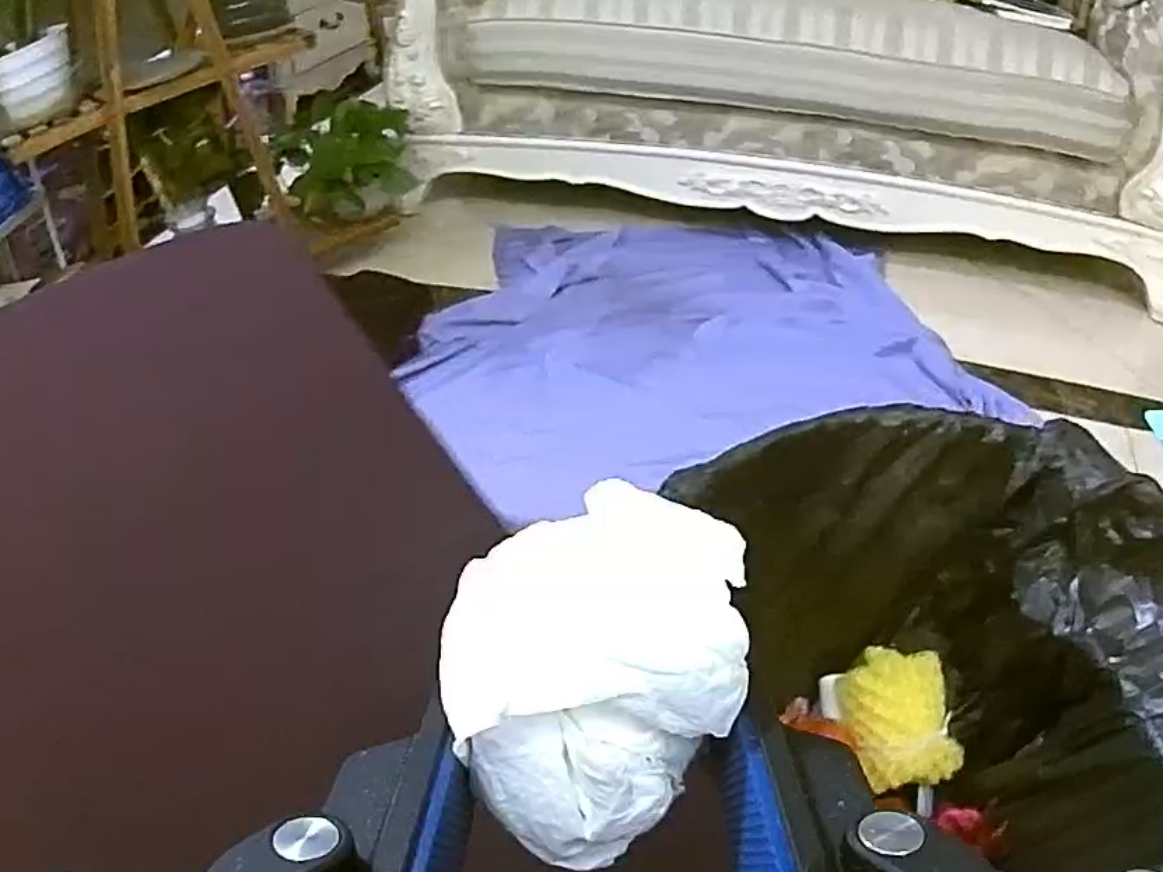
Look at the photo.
Is the bin at <1075, 587>'s pixel x-coordinate greater than half the image width?
=> yes
Suppose the image is cut down the middle and the two halves trade places. Would the part of the bin at <1075, 587> then sit in the left-hand half?
=> yes
